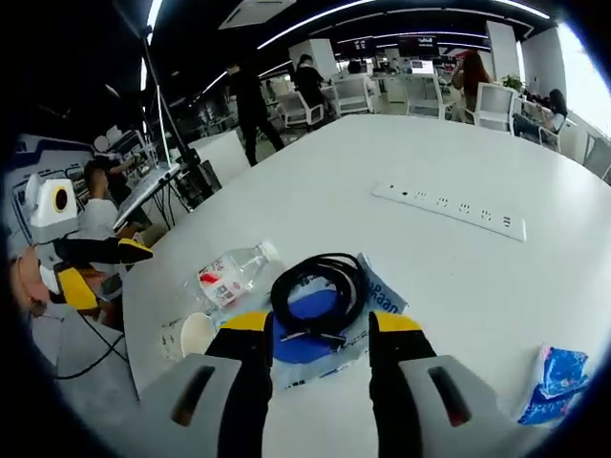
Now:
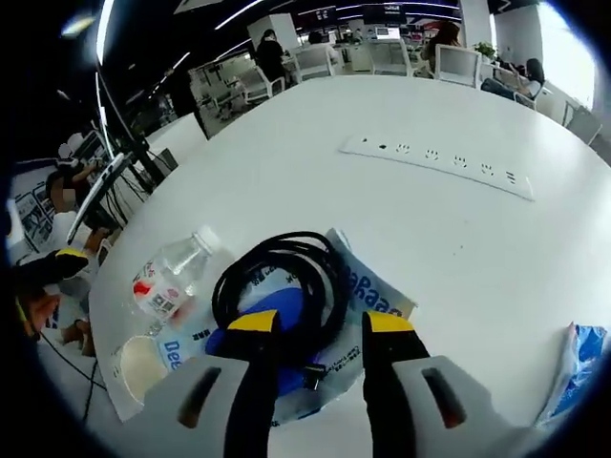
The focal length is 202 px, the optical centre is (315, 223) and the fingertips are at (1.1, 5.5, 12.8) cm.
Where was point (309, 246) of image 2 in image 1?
[343, 264]
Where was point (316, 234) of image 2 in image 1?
[349, 255]
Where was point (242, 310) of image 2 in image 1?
[290, 302]
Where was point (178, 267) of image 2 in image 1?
[242, 267]
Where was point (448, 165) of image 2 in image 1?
[454, 211]
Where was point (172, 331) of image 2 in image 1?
[226, 315]
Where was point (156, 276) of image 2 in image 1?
[224, 271]
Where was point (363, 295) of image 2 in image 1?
[376, 297]
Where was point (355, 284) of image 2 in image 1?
[371, 290]
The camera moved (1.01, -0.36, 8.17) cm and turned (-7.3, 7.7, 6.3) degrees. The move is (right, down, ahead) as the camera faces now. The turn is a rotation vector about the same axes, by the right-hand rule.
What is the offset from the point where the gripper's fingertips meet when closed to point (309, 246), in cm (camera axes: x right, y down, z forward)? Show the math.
Match in image 1: (343, 264)
Lens distortion: too large to triangulate
Depth ≈ 17.0 cm
Right of the camera = (x - centre x) * depth / focal length = (309 - 315) * 17.0 / 202 = -0.5 cm
Down from the camera = (y - centre y) * depth / focal length = (246 - 223) * 17.0 / 202 = 1.9 cm
Offset = (right, down, depth) - fingertips = (-0.5, 1.9, 17.0) - (1.1, 5.5, 12.8) = (-1.6, -3.6, 4.2) cm
Would the fingertips close on that exact spot? no
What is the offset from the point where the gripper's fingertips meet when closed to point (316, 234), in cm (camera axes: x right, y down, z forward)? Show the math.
Match in image 1: (349, 255)
Lens distortion: small
Corrected for the turn = (349, 255) rotated by (7.3, -7.7, -6.3) degrees = (323, 226)
Disparity in y = 226 - 234 = -8 px, too small to triangulate
Depth ≈ 16.8 cm
Right of the camera = (x - centre x) * depth / focal length = (316 - 315) * 16.8 / 202 = 0.1 cm
Down from the camera = (y - centre y) * depth / focal length = (234 - 223) * 16.8 / 202 = 0.9 cm
Offset = (right, down, depth) - fingertips = (0.1, 0.9, 16.8) - (1.1, 5.5, 12.8) = (-1.0, -4.6, 4.0) cm
Would the fingertips close on that exact spot? no
